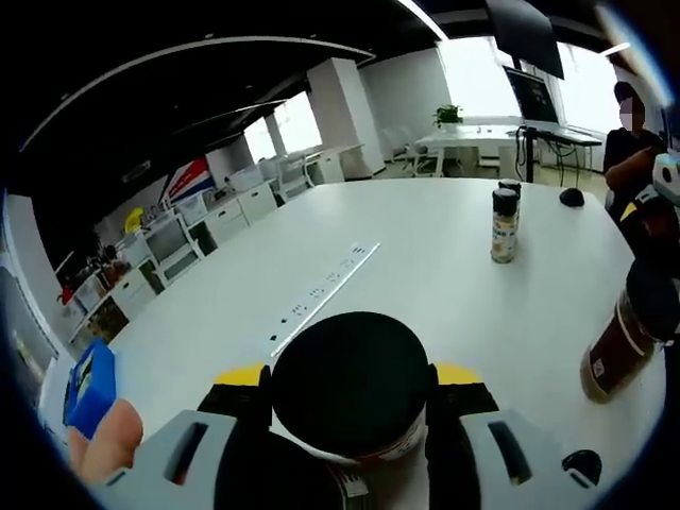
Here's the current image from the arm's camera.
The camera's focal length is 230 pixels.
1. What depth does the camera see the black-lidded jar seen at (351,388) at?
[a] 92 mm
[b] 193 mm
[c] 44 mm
[a]
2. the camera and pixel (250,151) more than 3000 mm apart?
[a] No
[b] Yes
[b]
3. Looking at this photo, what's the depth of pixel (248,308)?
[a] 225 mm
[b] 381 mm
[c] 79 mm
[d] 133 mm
[b]
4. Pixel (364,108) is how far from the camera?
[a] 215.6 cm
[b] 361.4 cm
[b]
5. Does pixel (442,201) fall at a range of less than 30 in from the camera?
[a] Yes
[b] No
[a]
